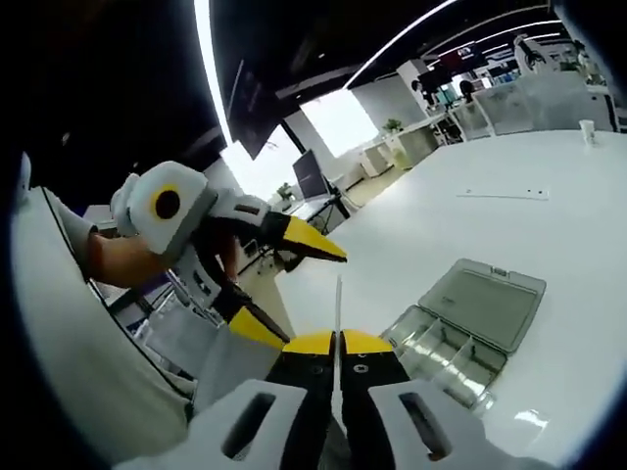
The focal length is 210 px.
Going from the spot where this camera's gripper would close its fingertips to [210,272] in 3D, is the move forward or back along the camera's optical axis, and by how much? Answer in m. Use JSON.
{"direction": "forward", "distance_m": 0.019}

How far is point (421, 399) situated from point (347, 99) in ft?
18.170

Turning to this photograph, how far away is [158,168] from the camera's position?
106 millimetres

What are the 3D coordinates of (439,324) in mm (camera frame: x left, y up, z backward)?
(-137, -108, -217)

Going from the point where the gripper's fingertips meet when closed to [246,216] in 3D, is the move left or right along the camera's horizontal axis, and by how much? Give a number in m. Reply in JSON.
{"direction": "left", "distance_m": 0.079}

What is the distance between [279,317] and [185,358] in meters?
1.338

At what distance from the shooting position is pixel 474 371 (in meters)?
0.163

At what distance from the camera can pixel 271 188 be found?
406.1cm

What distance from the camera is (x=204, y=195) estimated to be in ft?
0.481

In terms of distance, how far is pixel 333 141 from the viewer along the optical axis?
4444mm

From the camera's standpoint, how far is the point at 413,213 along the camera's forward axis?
592 millimetres

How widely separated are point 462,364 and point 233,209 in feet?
1.008

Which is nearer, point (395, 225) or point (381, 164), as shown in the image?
point (395, 225)

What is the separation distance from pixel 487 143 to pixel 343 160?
4.168 metres

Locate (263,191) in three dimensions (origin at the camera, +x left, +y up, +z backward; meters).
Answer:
(1.378, 0.972, -4.028)

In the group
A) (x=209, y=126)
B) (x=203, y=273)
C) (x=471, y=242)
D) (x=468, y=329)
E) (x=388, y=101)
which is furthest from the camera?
(x=388, y=101)

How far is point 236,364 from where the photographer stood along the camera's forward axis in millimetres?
263

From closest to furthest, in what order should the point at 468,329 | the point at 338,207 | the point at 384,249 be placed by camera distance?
the point at 468,329
the point at 384,249
the point at 338,207

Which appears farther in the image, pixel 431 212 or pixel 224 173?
pixel 224 173

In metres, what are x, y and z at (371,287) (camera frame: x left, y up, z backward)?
(-0.090, -0.105, -0.432)

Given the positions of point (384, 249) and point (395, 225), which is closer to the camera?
point (384, 249)

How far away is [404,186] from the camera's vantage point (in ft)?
2.802

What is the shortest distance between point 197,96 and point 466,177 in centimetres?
315.3

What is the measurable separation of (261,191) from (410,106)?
461.3 centimetres

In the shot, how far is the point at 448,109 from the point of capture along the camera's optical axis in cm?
293.5

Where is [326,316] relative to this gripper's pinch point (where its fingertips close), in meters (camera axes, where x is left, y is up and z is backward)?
(0.019, -0.116, -0.304)

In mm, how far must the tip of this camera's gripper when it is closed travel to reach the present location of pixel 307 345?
47
